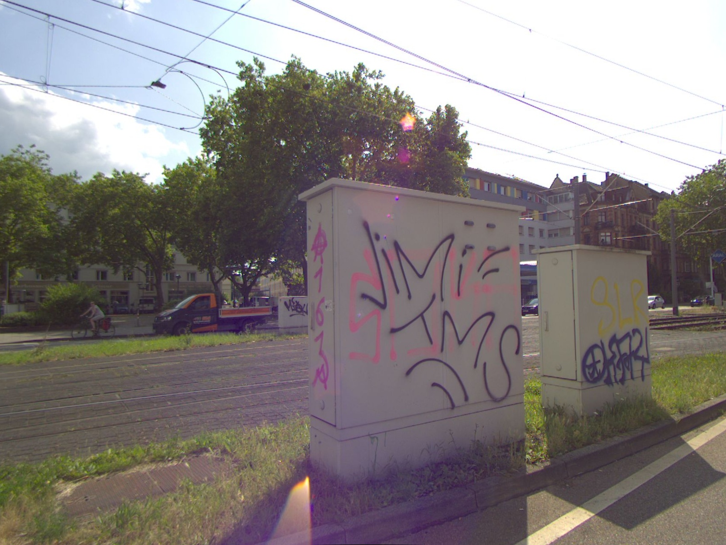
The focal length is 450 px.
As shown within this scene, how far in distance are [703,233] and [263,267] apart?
6186 centimetres

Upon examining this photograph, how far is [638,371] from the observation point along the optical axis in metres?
5.44

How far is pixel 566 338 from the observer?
4819 mm

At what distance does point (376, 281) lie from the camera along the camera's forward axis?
3.36m

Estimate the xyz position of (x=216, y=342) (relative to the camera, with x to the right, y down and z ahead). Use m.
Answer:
(-4.40, 2.02, 13.55)

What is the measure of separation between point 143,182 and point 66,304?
3168 centimetres

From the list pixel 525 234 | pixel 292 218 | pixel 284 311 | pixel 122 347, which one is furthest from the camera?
pixel 525 234

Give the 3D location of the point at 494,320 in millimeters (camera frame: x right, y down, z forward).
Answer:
(1201, 420, 4027)

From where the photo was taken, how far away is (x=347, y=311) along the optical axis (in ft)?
10.6

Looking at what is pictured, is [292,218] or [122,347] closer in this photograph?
[122,347]

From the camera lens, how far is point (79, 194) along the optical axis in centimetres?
5021

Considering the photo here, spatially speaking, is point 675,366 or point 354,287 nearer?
point 354,287

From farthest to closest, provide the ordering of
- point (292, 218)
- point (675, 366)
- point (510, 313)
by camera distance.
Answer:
point (292, 218) → point (675, 366) → point (510, 313)

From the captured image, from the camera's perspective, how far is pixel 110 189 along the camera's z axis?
50498mm

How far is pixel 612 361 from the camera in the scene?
506 centimetres

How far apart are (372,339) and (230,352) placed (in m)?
8.85

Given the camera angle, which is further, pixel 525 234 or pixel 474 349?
pixel 525 234

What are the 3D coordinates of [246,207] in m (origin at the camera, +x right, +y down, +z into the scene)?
(-10.29, -5.50, 39.86)

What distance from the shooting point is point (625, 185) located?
250ft

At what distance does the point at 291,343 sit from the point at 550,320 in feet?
30.8

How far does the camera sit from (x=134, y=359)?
10468 mm

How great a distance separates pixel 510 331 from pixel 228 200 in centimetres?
3108

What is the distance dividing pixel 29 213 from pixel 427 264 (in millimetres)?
52899
